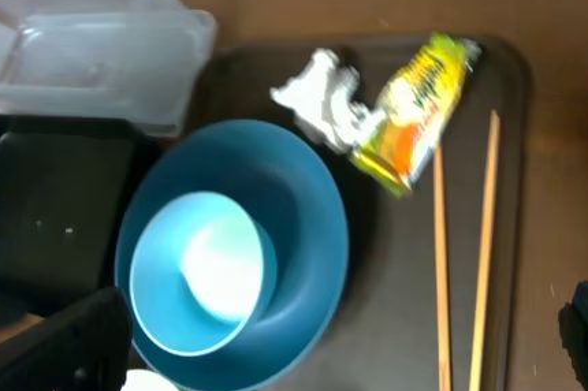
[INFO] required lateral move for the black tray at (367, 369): right
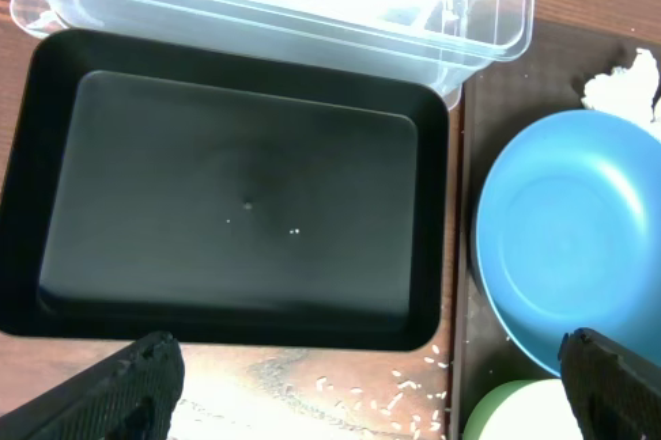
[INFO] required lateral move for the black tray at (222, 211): left
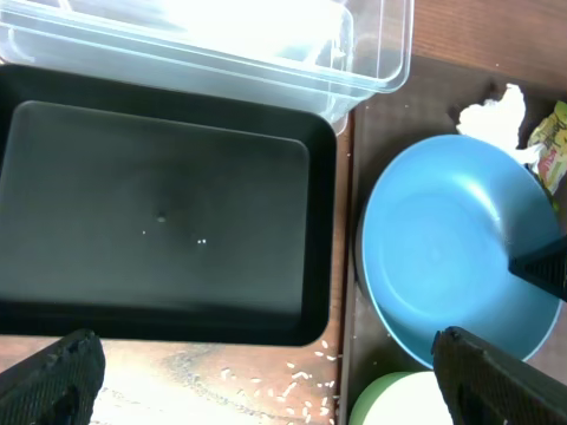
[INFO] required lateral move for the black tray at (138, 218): left
